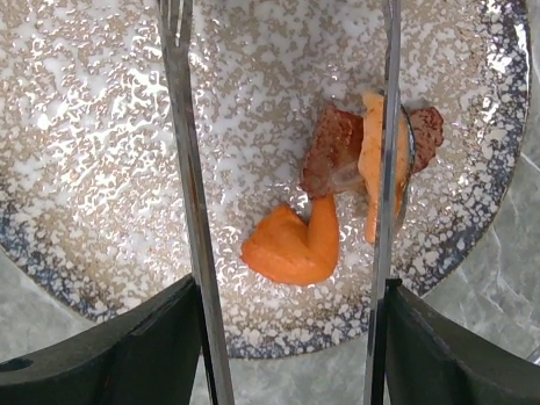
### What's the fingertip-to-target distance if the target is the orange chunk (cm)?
8.3 centimeters

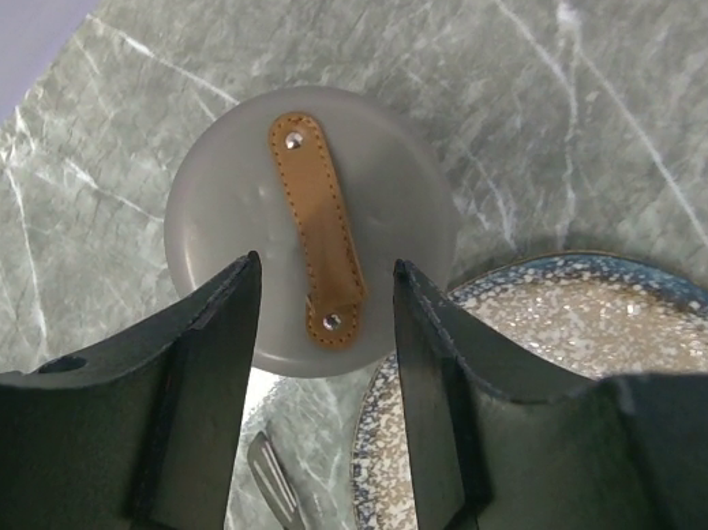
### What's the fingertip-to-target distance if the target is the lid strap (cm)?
3.3 centimeters

